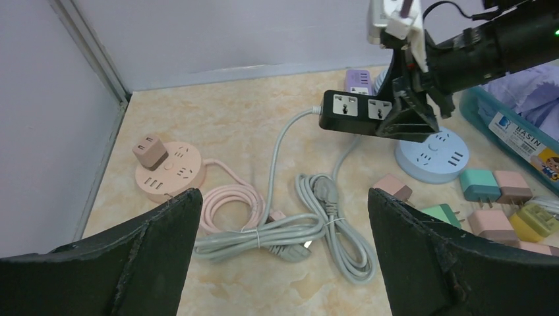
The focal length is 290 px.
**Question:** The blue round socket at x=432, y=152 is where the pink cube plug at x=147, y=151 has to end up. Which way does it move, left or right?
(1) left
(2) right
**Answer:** 2

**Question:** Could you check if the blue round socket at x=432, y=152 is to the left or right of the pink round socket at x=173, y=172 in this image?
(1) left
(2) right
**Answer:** 2

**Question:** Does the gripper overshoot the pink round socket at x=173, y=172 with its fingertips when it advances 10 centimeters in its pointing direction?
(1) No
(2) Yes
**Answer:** 1

